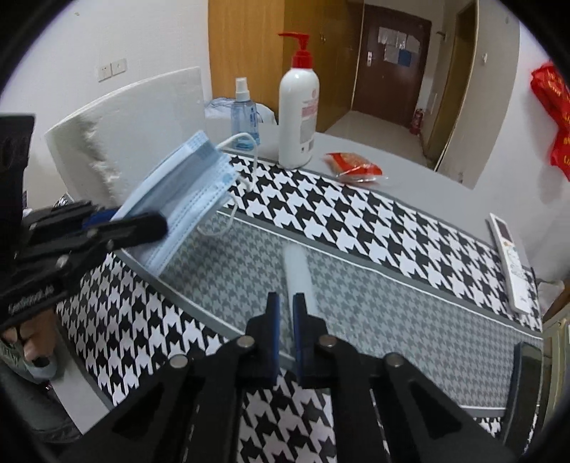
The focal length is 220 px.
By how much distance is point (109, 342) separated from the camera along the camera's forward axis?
0.14 meters

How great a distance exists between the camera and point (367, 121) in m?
2.73

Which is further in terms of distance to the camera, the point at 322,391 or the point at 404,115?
the point at 404,115

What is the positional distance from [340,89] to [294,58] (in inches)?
105.10

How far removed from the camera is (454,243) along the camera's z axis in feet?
0.73

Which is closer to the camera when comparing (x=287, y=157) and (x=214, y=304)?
(x=214, y=304)

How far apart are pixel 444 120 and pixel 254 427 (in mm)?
2832

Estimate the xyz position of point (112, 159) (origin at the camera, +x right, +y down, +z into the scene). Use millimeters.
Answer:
(-156, -75, 140)

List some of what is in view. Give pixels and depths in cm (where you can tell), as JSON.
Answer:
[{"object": "remote", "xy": [511, 264]}, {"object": "pump bottle", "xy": [298, 107], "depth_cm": 23.4}, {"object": "houndstooth cloth", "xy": [392, 228], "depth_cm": 23.5}, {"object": "bench", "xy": [410, 192], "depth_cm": 28.7}]

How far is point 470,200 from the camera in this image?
0.30m

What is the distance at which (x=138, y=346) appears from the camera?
0.14 meters

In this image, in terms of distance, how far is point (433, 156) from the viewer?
6.705ft

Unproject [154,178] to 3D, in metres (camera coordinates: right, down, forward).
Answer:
(-0.075, -0.036, 0.105)

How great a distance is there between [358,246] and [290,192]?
11.1cm

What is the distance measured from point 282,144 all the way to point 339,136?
2302mm

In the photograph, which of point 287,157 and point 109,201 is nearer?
point 109,201

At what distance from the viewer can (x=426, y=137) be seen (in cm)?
213.8

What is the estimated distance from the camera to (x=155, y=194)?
4.29 inches
